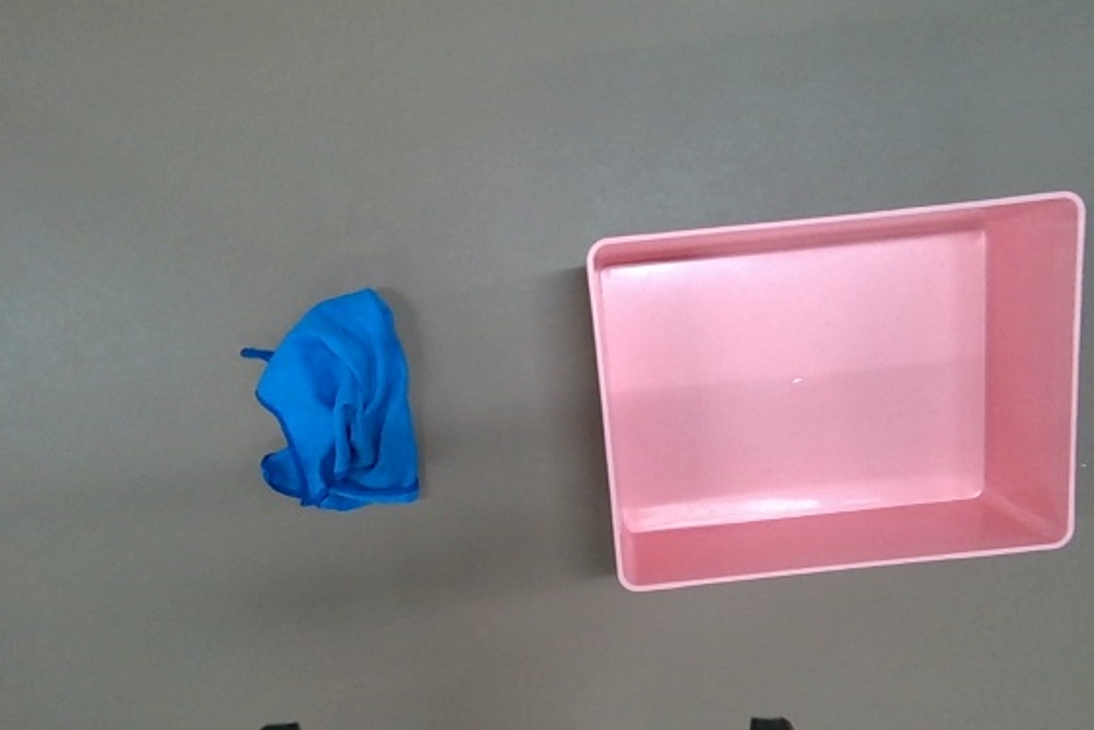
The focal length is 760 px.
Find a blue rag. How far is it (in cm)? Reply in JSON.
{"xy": [332, 383], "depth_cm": 57.4}
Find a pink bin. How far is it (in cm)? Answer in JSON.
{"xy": [835, 393], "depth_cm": 59.9}
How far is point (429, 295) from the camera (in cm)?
58.7
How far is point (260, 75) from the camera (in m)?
0.550
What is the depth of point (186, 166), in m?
0.564
